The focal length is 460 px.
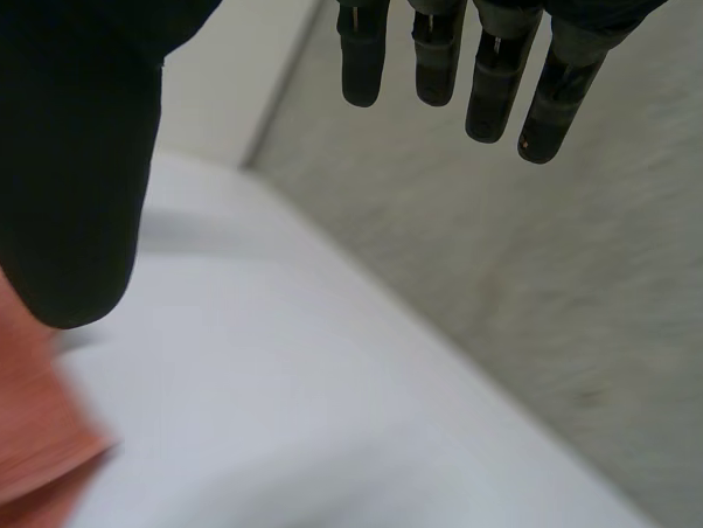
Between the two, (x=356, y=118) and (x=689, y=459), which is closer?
(x=689, y=459)

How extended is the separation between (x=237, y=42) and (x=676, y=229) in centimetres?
74.8

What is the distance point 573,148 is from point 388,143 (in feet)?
0.980

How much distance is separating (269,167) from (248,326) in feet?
1.872

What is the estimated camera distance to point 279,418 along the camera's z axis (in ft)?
1.232

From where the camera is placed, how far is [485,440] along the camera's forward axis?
0.509 m

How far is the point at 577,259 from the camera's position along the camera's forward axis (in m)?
0.603

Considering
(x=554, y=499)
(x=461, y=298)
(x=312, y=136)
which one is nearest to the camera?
(x=554, y=499)

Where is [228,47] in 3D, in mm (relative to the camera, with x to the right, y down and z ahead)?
(-222, -391, 823)

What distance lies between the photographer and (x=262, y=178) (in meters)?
0.981

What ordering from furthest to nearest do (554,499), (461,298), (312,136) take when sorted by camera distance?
(312,136)
(461,298)
(554,499)

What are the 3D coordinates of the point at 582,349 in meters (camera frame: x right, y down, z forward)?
(0.298, 0.111, 0.595)

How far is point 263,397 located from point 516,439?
32.9cm

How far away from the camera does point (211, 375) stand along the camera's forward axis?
0.383m

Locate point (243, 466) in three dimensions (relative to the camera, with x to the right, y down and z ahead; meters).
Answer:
(-0.076, 0.142, 0.320)

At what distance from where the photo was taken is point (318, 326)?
1.792 feet

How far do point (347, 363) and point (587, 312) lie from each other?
32.4 centimetres

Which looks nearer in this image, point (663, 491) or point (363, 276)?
point (663, 491)

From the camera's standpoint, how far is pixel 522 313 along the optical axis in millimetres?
643

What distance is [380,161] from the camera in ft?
2.622

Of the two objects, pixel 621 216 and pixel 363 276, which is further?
pixel 363 276

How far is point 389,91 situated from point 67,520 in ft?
2.411

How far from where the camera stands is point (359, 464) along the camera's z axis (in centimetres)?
37.3
